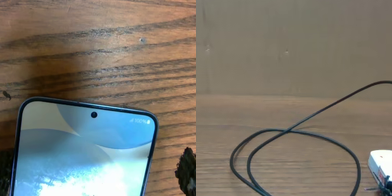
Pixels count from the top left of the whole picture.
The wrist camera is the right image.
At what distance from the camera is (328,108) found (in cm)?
57.6

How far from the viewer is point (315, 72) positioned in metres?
0.612

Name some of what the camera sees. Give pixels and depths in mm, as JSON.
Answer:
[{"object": "brown board", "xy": [263, 27], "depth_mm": 564}]

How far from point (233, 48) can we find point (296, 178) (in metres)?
0.353

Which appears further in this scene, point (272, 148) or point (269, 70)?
point (269, 70)

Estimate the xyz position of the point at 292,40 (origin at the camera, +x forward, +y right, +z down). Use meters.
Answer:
(0.579, -0.006, -0.133)

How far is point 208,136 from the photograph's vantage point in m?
0.441

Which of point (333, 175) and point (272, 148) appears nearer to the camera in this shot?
point (333, 175)

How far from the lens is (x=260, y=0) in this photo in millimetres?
542

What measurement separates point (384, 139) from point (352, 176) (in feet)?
0.448

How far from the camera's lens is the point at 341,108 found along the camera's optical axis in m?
0.586

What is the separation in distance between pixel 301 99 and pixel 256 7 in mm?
237

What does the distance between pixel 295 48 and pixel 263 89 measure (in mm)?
126

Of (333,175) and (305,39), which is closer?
(333,175)

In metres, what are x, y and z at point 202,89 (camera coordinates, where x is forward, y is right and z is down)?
(0.613, -0.235, -0.023)

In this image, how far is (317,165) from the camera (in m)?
0.391

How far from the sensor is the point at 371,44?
0.592 m

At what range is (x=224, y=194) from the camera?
319mm
